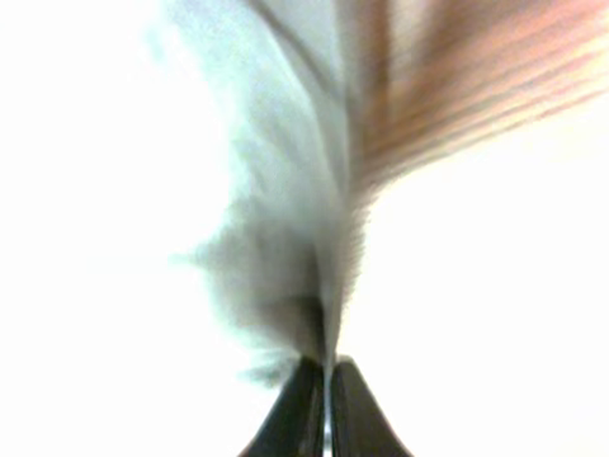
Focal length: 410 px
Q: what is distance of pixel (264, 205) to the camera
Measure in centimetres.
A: 11.9 centimetres.
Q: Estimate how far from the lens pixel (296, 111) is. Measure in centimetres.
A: 10.4 centimetres.
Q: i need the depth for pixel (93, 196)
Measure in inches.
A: 4.9 inches.
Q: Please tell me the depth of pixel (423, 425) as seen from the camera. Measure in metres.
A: 0.165 metres.
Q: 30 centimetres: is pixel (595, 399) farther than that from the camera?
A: No.
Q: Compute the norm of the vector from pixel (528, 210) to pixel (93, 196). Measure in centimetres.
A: 12.3 centimetres.
